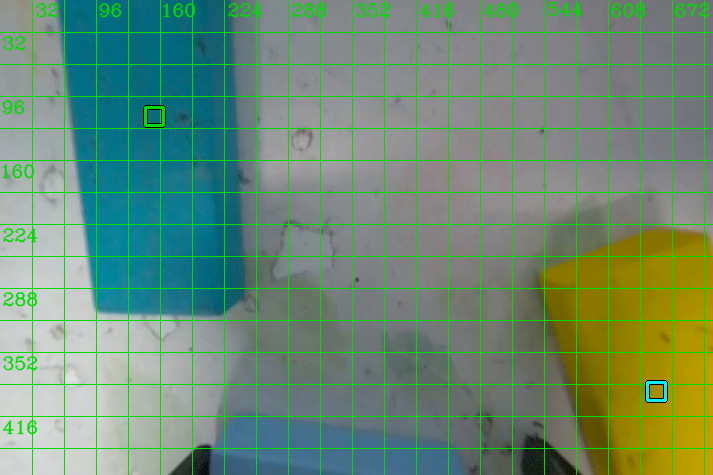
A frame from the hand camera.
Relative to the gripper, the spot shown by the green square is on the left.
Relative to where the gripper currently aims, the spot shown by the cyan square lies 6 centimeters to the right and 3 centimeters up.
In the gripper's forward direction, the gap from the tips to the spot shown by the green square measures 1 centimeter.
